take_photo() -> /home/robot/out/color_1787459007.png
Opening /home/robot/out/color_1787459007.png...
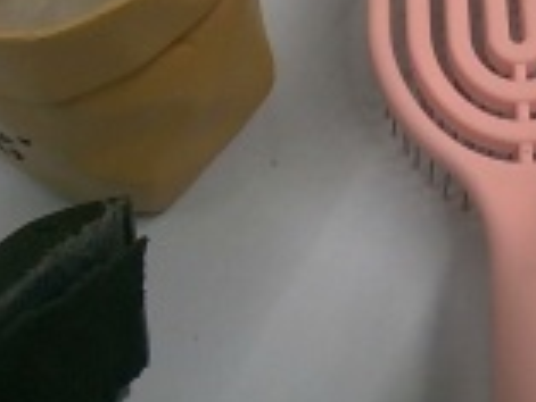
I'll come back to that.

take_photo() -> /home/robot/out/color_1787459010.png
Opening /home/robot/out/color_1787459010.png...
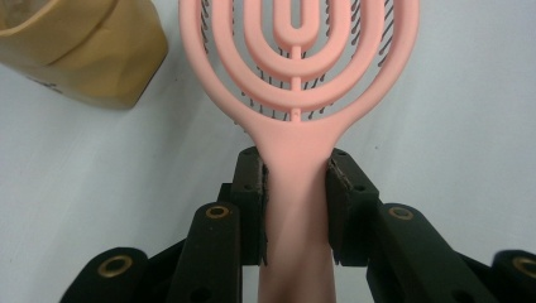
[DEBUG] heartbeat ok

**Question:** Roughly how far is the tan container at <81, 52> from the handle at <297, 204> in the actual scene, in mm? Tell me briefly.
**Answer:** It's about 107 mm.

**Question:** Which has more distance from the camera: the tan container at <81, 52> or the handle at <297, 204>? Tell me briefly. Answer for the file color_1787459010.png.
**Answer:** The tan container sits farther back.

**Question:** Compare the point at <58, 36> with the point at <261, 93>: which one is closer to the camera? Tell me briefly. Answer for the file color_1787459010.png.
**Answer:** The point at <261, 93> is nearer the lens.

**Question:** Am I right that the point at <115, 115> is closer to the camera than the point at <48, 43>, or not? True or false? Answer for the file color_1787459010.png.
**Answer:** false

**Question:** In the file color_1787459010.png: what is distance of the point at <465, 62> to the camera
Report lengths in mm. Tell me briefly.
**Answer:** 167 mm.

